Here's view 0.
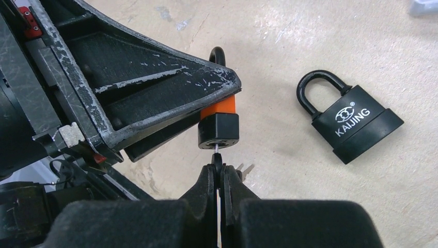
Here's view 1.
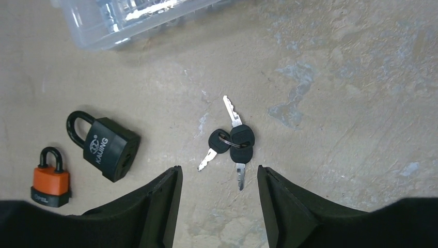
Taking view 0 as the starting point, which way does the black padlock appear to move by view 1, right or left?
Left
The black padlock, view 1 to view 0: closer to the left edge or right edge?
Right edge
